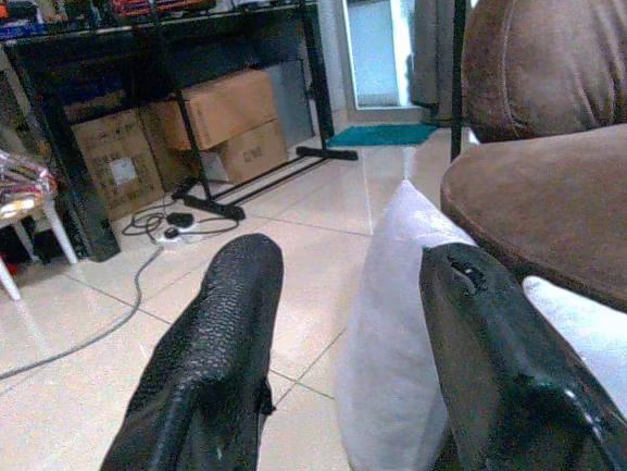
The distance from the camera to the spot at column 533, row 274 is 47 centimetres.
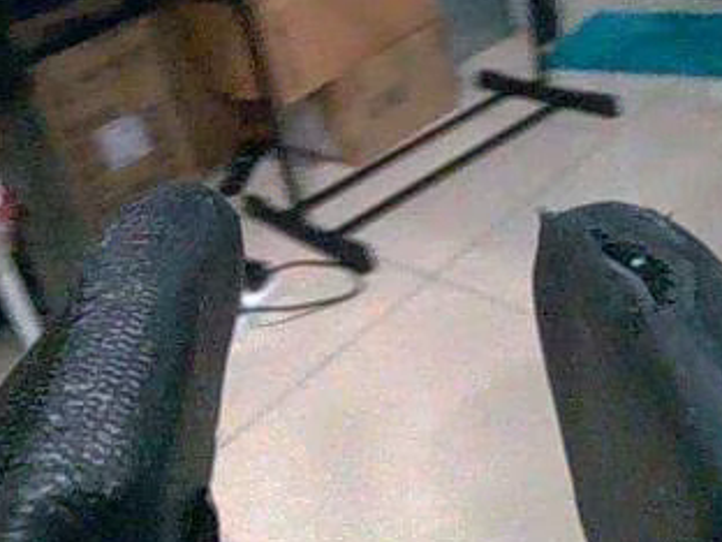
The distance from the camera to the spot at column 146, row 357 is 7 centimetres.
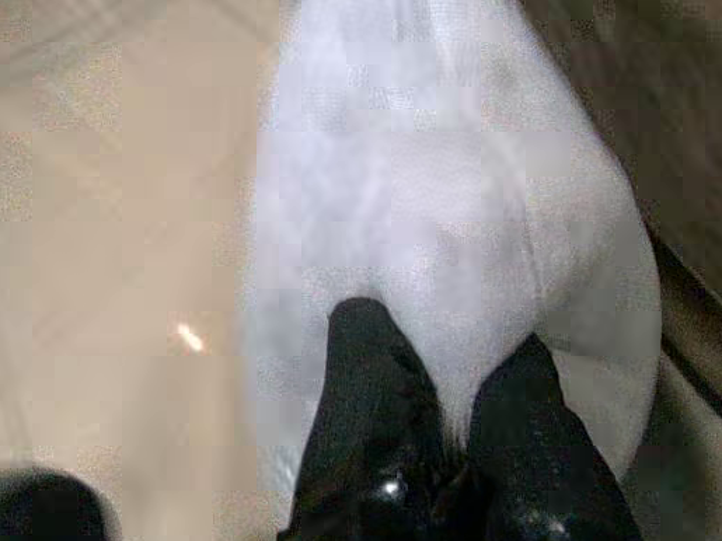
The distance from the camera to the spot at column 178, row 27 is 93 centimetres.
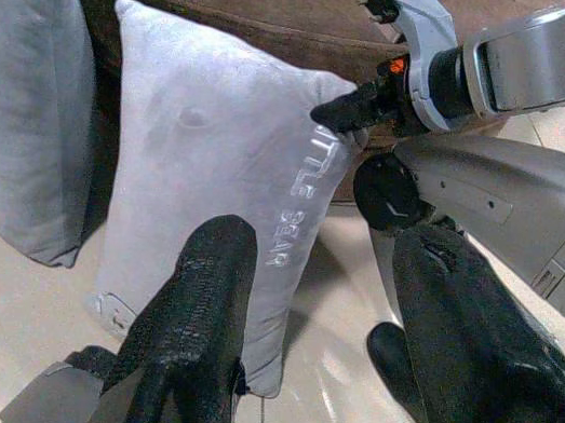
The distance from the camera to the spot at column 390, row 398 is 64 centimetres.
